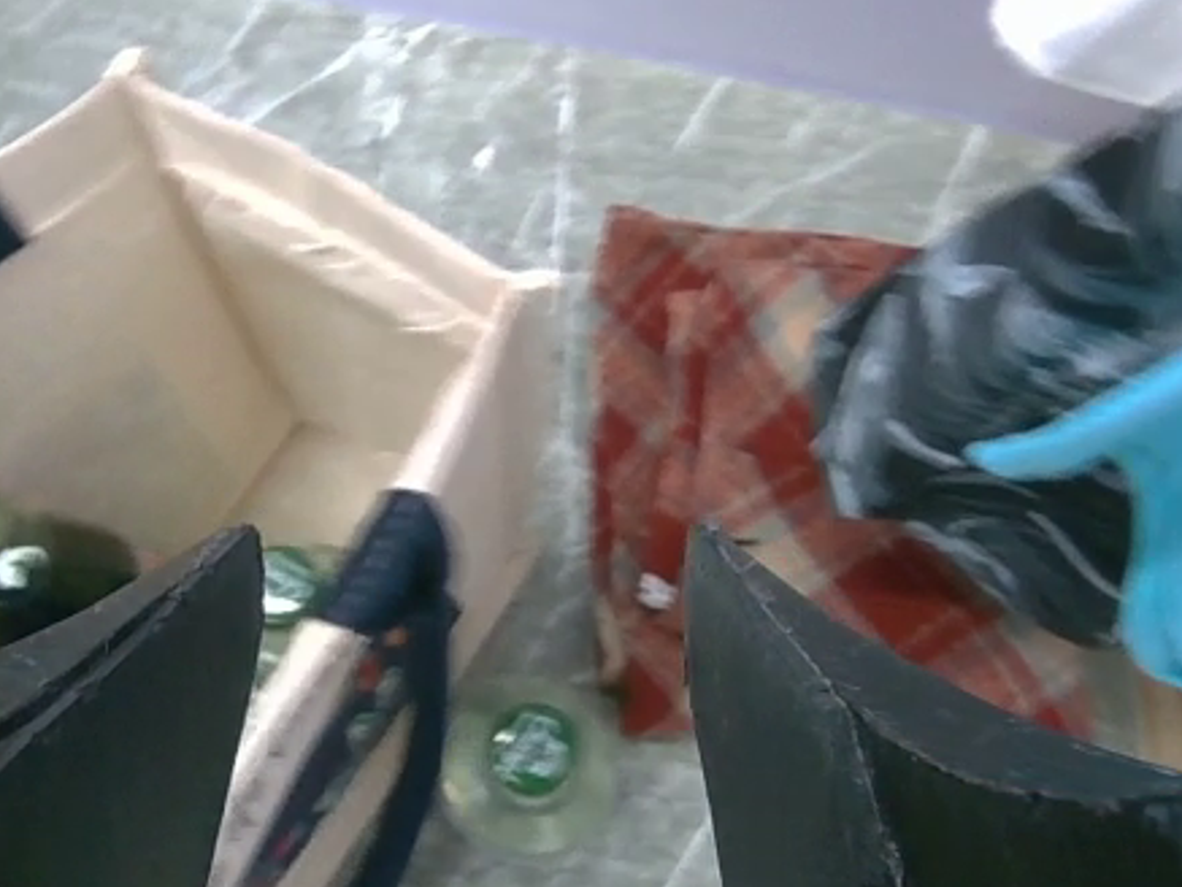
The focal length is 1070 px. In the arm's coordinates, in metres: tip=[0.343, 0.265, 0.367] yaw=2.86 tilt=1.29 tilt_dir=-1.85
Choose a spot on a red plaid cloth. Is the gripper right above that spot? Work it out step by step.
Red plaid cloth: pixel (755, 431)
Spot straight below the gripper: (501, 732)
Gap right in the picture ≈ 0.117 m
Gap up in the picture ≈ 0.157 m
Picture right, in the arm's axes = (cos(yaw), sin(yaw)) = (cos(2.86), sin(2.86)) = (-0.961, 0.278)
Picture up, in the arm's axes = (-sin(yaw), cos(yaw)) = (-0.278, -0.961)
Move = gap right × picture right + gap up × picture up = 0.117 × (-0.961, 0.278) + 0.157 × (-0.278, -0.961) = (-0.156, -0.118) m
Target = tip + move = (0.343, 0.265) + (-0.156, -0.118) = (0.187, 0.147) m
Distance to move = √((-0.156)² + (-0.118)²) = 0.196 m
Lined up (within 0.02 m)? 0.196 ≥ 0.02, so no
